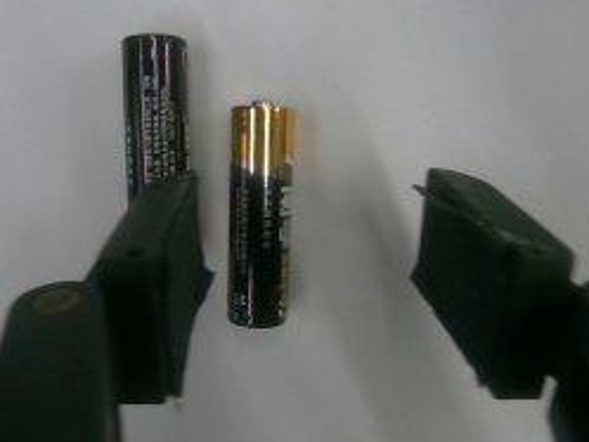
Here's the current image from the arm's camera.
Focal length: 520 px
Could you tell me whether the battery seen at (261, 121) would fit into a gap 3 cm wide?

Yes

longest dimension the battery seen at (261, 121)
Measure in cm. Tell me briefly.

4.9 cm, roughly.

